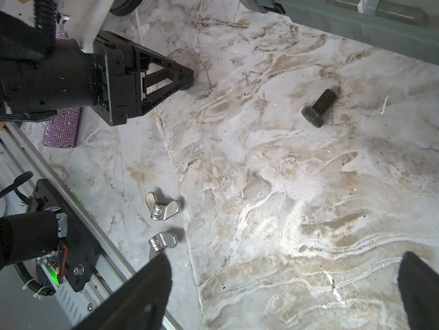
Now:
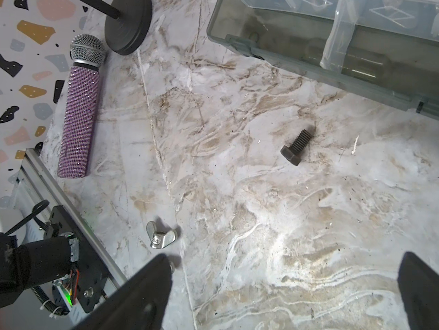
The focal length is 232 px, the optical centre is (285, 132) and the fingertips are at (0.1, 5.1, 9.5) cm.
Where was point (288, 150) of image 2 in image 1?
[312, 109]
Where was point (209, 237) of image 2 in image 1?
[217, 207]
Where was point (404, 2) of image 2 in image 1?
out of view
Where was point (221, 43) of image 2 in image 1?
out of view
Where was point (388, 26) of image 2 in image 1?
out of view
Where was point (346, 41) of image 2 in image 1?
out of view
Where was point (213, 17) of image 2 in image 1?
out of view
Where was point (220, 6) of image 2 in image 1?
out of view
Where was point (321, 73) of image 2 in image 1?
[355, 19]
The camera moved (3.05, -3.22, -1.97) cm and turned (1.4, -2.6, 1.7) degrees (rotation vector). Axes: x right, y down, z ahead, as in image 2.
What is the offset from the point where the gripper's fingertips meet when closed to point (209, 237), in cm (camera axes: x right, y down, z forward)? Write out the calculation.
Match in image 1: (217, 207)
Lens distortion: small, but non-square pixels can throw off triangulation
Estimated depth ≈ 29.0 cm
Right of the camera ≈ -9.4 cm
Down from the camera ≈ 12.1 cm
Offset = (right, down, depth) − fingertips = (-9.4, 12.1, 29.0) − (0.1, 5.1, 9.5) = (-9.5, 7.0, 19.5) cm
Between the fingers? no
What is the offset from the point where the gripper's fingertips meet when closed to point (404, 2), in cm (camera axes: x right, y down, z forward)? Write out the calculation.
Match in image 1: out of view, so can't triangulate
Estimated depth ≈ 17.3 cm
Right of the camera ≈ 8.9 cm
Down from the camera ≈ -9.1 cm
Offset = (right, down, depth) − fingertips = (8.9, -9.1, 17.3) − (0.1, 5.1, 9.5) = (8.8, -14.2, 7.8) cm
Between the fingers? no
